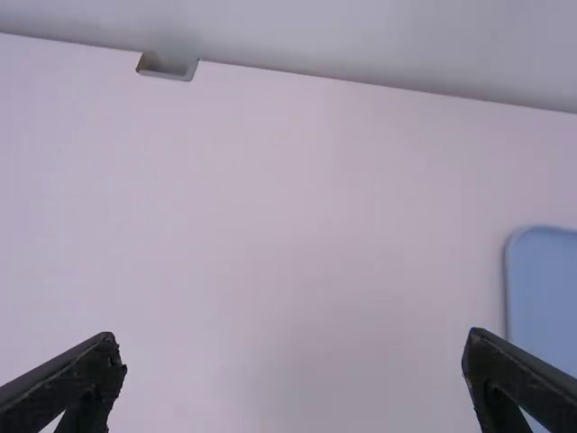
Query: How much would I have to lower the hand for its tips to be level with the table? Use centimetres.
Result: I'd estimate 19.9 cm.
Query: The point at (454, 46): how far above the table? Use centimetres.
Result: Its height is 4.2 cm.
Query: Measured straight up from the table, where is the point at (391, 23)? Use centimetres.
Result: It's 5.6 cm up.
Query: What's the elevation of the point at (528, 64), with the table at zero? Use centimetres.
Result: It's 3.4 cm up.
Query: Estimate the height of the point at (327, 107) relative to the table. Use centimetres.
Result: It's 0.0 cm up.
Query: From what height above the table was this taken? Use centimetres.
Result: It's 30.0 cm up.
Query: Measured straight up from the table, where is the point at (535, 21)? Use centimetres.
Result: Its height is 7.7 cm.
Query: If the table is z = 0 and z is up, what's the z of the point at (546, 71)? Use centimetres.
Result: Its height is 2.9 cm.
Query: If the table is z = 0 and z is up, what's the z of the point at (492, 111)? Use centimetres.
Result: It's 0.0 cm up.
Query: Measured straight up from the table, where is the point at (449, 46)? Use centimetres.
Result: It's 4.1 cm up.
